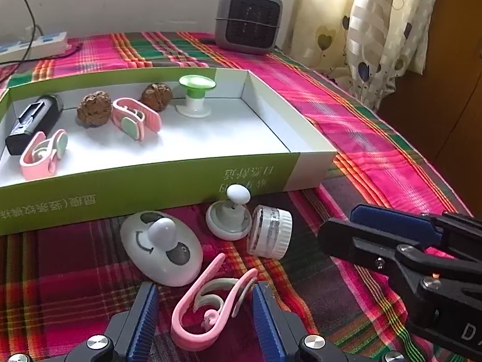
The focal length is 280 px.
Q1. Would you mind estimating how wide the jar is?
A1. around 2.1cm

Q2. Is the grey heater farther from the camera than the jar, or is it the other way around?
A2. the grey heater

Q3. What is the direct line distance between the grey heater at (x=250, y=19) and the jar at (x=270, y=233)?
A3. around 43.9cm

